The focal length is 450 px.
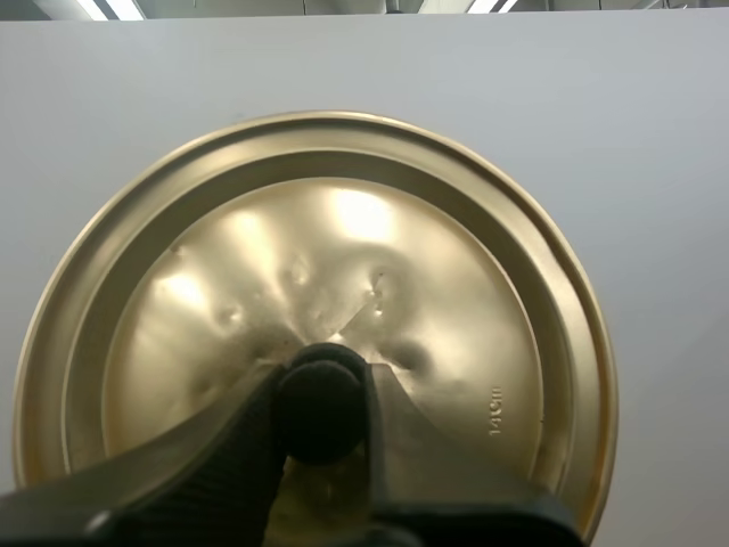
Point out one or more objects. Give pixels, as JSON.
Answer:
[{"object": "lid", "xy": [342, 252]}]

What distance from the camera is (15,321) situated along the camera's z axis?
38.0 cm

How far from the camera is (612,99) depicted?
0.43 metres

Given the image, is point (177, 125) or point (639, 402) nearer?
point (177, 125)

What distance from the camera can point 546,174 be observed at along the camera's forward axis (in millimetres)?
435

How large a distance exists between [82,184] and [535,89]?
42.0cm

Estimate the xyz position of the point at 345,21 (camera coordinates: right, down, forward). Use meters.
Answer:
(-0.024, -0.225, 0.394)

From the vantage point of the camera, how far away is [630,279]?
467 millimetres

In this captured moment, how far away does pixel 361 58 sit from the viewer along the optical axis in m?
0.40

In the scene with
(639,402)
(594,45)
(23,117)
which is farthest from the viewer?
(639,402)

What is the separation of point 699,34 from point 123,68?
54.7 centimetres

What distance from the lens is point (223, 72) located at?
15.10 inches

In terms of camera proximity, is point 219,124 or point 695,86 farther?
point 695,86

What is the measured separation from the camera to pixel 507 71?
41.7 centimetres

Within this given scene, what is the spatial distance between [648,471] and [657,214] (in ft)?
0.95

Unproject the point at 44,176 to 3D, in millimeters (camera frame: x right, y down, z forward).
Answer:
(-278, -82, 372)

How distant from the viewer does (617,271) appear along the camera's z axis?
1.521ft

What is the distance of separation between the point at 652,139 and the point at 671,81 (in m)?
0.06
